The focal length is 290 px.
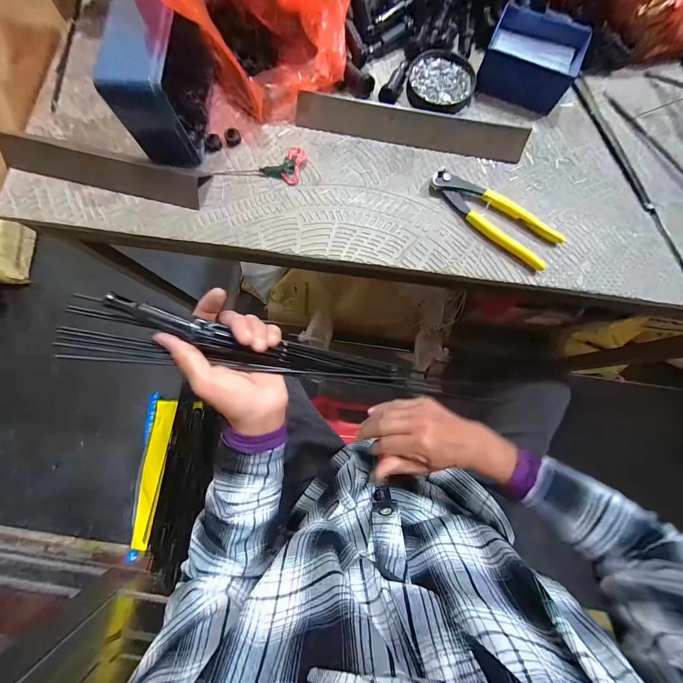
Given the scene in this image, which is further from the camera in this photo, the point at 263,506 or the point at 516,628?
the point at 263,506

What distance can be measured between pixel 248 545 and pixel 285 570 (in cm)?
6.4

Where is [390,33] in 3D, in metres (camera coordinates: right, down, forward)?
(0.066, -0.415, 0.392)

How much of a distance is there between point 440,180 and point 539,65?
0.21 meters

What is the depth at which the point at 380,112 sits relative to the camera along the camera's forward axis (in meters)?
0.39

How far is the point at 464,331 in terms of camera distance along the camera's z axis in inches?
41.18

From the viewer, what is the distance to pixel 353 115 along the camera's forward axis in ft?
1.26

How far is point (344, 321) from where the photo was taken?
1.02 m

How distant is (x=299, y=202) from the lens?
35.4cm

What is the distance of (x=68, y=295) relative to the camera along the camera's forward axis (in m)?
1.31

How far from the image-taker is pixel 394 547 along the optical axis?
270mm

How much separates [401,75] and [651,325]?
103.4 cm

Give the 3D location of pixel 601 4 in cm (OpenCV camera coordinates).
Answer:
(32.0, -41.4, 35.7)

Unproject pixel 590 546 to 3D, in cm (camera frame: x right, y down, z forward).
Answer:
(24.6, 20.2, 28.8)

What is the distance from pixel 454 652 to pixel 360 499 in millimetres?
247

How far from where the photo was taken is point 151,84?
27.0 centimetres

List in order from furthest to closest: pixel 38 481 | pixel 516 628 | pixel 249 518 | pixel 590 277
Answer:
pixel 38 481 > pixel 590 277 > pixel 249 518 > pixel 516 628

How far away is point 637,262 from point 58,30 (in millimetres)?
817

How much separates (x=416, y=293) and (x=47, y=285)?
156.2 centimetres

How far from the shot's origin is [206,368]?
240 millimetres

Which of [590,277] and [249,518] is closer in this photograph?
[249,518]

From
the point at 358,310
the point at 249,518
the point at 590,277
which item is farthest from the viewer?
the point at 358,310

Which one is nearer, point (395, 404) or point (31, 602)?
point (395, 404)
